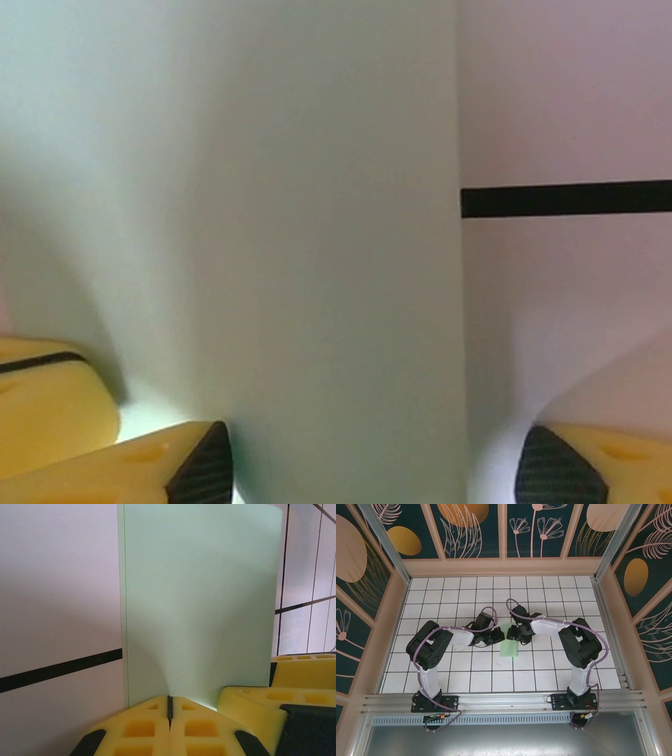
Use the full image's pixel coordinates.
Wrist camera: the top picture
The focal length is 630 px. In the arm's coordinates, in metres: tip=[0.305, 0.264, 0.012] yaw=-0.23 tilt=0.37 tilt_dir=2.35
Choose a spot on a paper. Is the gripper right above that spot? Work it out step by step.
Paper: pixel (213, 150)
Where the gripper would land: (389, 442)
Offset right in the image ≈ -0.025 m
Offset up in the image ≈ 0.045 m
Image right, in the arm's axes = (cos(yaw), sin(yaw)) = (cos(-0.23), sin(-0.23)) = (0.974, -0.228)
Image up, in the arm's axes = (-sin(yaw), cos(yaw)) = (0.228, 0.974)
Move = offset right × image right + offset up × image up = -0.025 × (0.974, -0.228) + 0.045 × (0.228, 0.974) = (-0.014, 0.050) m
New position = tip + move = (0.305, 0.264) + (-0.014, 0.050) = (0.291, 0.314) m
Length of the move = √((-0.014)² + 0.050²) = 0.052 m
Lined up (within 0.02 m)? 0.052 ≥ 0.02, so no
